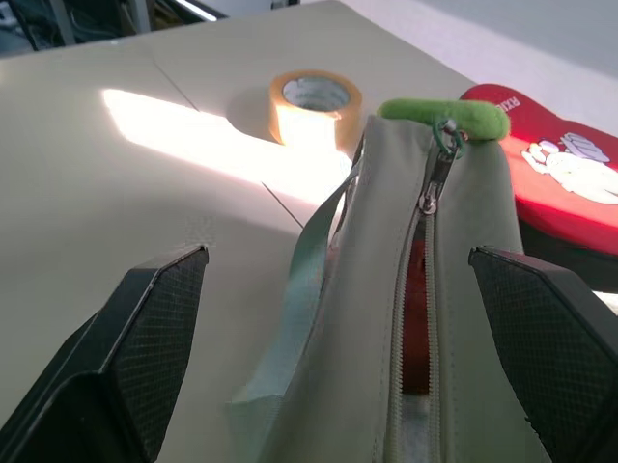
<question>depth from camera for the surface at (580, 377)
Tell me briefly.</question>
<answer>In camera coordinates, the surface at (580, 377) has a depth of 6.1 centimetres.</answer>
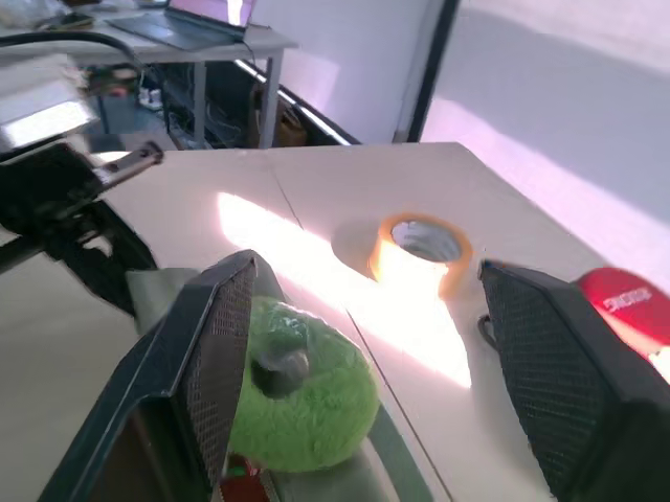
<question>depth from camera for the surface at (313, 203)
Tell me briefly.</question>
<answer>In camera coordinates, the surface at (313, 203) has a depth of 55.1 centimetres.</answer>
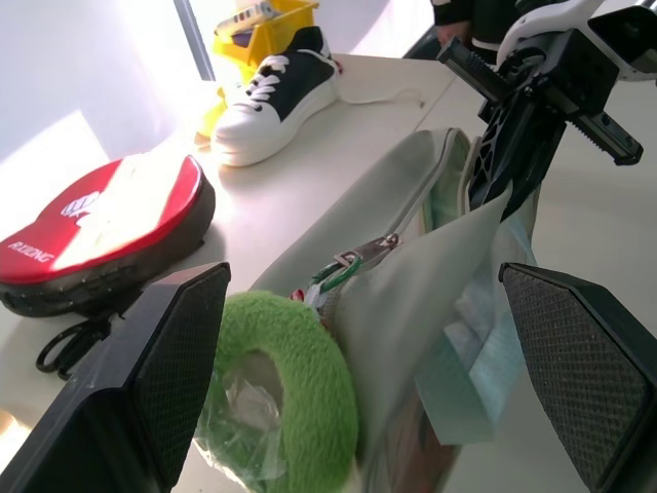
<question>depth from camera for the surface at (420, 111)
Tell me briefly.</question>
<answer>In camera coordinates, the surface at (420, 111) has a depth of 59.8 centimetres.</answer>
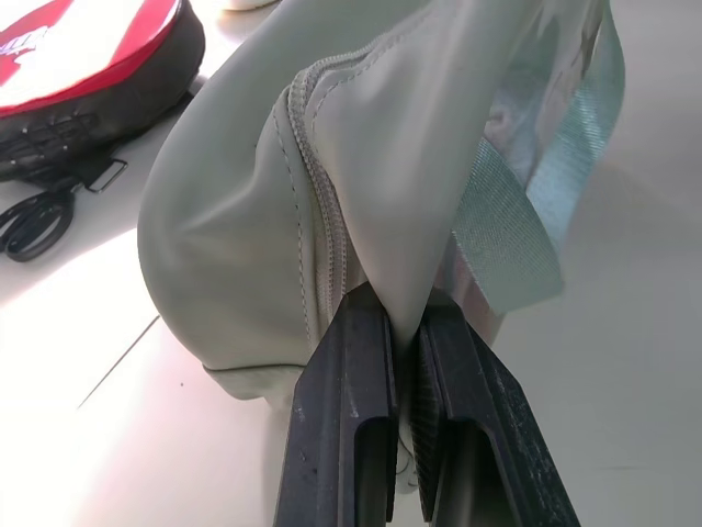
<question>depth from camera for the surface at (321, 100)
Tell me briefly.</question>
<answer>In camera coordinates, the surface at (321, 100) has a depth of 8.9 centimetres.</answer>
